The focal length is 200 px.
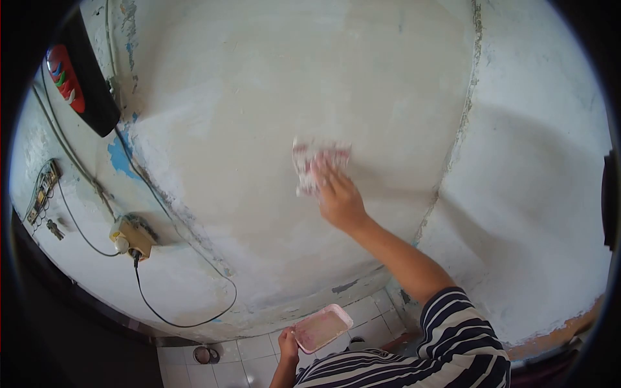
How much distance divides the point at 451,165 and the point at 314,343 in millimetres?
771

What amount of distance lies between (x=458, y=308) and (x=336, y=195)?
0.314 m

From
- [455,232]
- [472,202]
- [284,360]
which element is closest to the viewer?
[284,360]

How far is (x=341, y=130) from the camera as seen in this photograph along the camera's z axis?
37.4cm

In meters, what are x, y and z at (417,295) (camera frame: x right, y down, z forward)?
(0.212, 0.195, 0.334)

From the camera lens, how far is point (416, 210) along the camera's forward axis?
0.743 m

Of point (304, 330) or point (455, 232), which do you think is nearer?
point (304, 330)

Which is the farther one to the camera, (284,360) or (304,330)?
(304,330)

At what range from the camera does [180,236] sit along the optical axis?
0.386m

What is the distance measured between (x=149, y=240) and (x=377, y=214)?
2.169 ft

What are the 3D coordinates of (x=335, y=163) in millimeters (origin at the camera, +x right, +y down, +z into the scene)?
(43, -74, 393)

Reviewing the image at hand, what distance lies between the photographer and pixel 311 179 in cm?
38.0

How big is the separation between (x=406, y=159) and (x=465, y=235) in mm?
416

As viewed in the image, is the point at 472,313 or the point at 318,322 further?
the point at 318,322

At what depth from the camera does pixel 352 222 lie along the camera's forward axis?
0.375m

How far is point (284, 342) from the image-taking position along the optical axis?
0.473m

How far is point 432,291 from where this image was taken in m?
0.322

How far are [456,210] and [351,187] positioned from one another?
535mm

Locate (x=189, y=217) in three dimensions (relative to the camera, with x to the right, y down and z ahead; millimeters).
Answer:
(-269, 37, 369)

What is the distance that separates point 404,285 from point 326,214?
21.9 cm

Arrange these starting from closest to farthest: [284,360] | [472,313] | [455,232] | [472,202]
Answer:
1. [472,313]
2. [284,360]
3. [472,202]
4. [455,232]

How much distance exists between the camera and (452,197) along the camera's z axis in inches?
24.77

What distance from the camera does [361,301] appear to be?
4.739 ft
